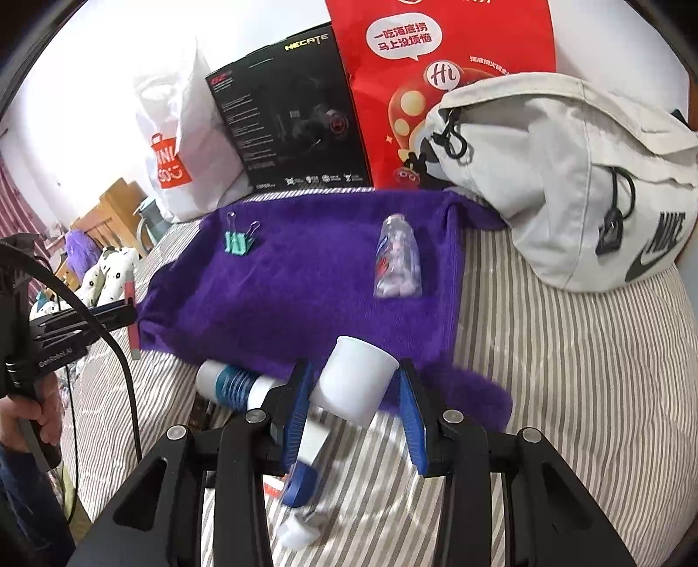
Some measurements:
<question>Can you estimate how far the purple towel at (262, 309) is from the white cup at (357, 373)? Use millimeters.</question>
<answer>173 mm</answer>
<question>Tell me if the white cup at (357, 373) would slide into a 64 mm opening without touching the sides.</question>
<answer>yes</answer>
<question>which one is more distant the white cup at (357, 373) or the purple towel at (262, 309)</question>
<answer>the purple towel</answer>
